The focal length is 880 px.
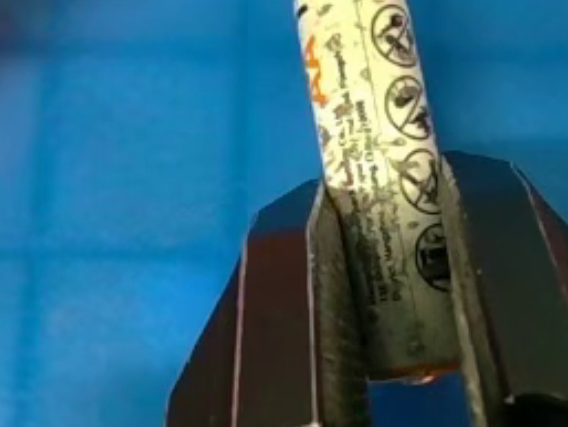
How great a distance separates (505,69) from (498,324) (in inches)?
2.31

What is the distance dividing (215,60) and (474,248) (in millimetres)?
56

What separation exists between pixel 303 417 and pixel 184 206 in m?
0.056

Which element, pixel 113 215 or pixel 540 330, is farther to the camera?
pixel 113 215

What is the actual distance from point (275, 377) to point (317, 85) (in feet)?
0.142

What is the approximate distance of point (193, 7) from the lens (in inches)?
4.81

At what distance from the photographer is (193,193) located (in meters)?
0.118

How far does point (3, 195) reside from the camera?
4.63 inches

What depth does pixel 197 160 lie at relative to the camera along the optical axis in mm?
119

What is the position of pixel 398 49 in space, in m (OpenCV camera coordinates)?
(0.013, -0.019, 0.100)

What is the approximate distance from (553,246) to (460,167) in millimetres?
20

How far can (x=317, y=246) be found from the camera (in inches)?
3.42

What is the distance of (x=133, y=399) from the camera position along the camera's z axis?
4.47 inches

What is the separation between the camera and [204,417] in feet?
0.229

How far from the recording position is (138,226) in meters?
0.117

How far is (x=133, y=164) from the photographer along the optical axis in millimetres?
119

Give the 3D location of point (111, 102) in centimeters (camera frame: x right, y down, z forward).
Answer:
(-2.4, -1.5, 12.0)

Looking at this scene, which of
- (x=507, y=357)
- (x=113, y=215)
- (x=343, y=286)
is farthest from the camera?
(x=113, y=215)

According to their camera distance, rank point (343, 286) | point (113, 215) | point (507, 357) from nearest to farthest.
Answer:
1. point (507, 357)
2. point (343, 286)
3. point (113, 215)

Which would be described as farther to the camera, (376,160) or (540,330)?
(376,160)

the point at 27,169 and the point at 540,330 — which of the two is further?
the point at 27,169

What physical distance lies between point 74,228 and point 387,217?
0.045 metres

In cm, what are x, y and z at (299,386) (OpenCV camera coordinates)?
(0.1, 1.3, 6.8)
